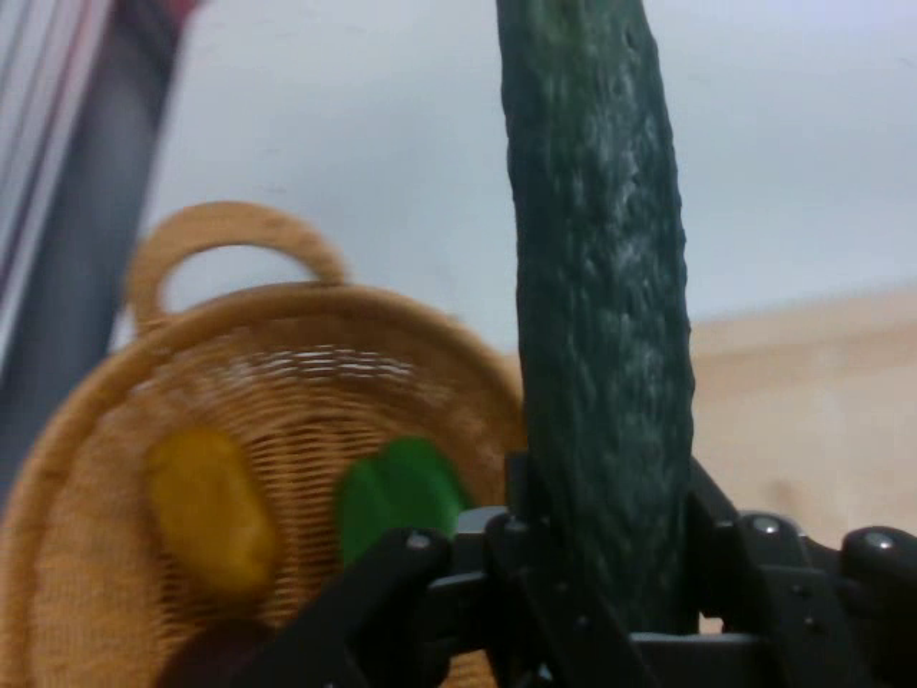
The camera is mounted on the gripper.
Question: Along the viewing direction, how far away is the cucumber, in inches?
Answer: ~5.5 inches

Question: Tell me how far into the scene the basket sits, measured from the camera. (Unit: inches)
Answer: ~16.7 inches

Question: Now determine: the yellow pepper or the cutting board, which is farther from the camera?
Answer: the cutting board

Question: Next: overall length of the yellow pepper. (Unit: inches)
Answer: ~3.4 inches

